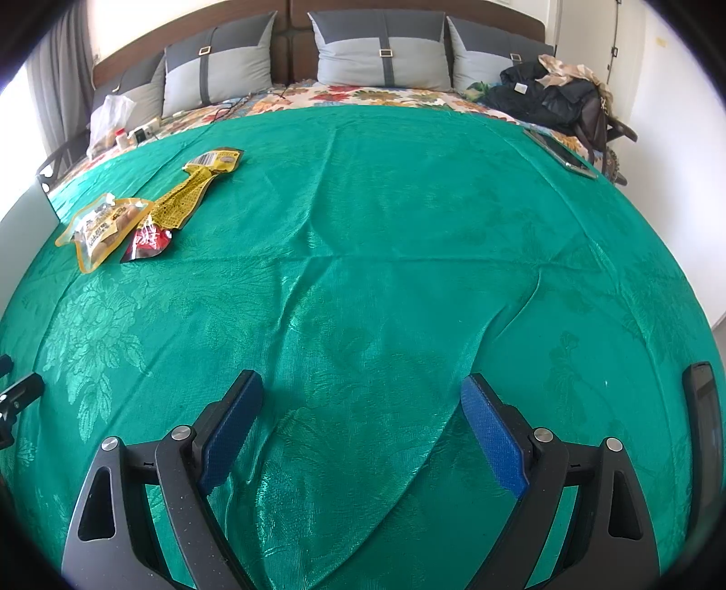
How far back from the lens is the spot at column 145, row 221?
The camera is 18.6 centimetres from the spot at column 145, row 221.
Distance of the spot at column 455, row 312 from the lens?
I'd say 14.3 centimetres.
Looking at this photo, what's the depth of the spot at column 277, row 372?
Its depth is about 12.3 centimetres.
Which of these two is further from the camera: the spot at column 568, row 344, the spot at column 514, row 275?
Farther: the spot at column 514, row 275
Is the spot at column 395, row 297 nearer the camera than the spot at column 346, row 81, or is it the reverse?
Should be the spot at column 395, row 297.
